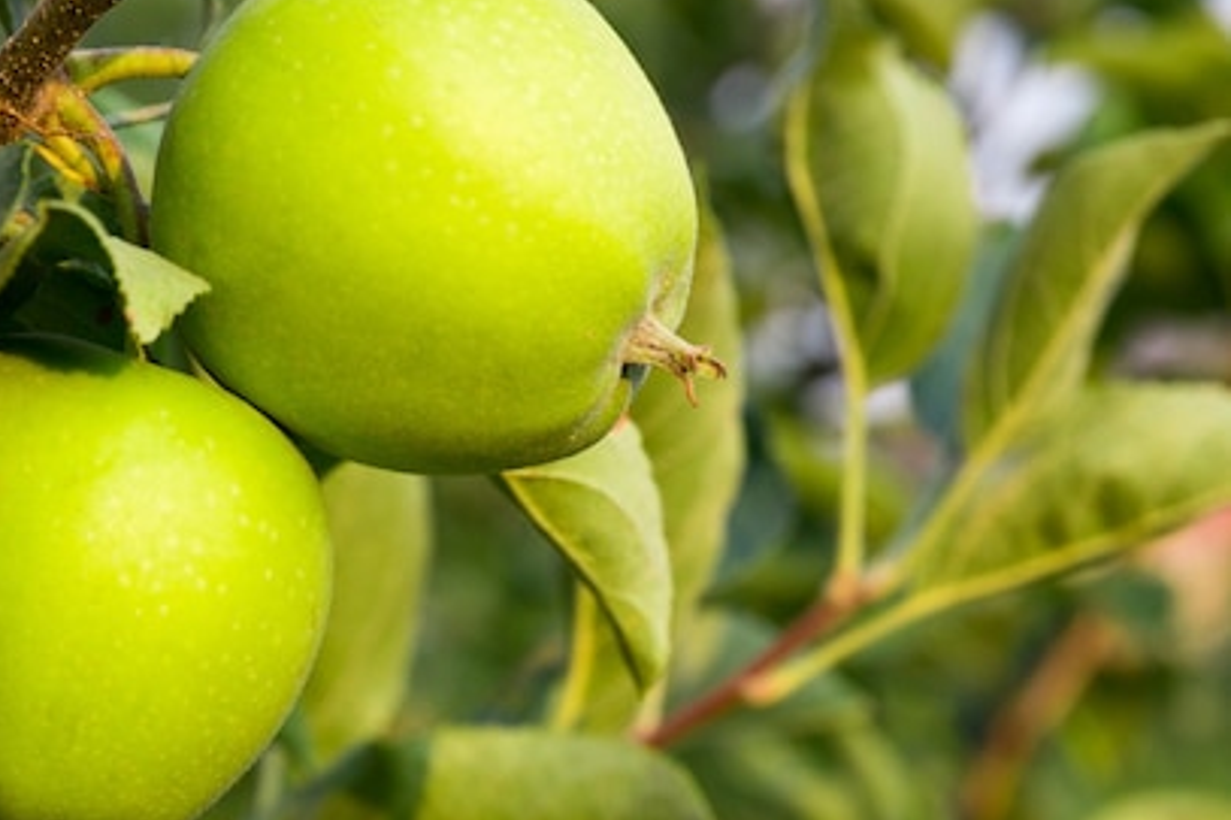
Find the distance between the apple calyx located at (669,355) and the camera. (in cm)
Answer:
40.1
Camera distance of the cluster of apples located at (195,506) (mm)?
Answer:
388
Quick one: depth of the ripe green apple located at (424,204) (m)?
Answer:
0.382
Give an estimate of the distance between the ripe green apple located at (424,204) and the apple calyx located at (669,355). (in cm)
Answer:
3.9
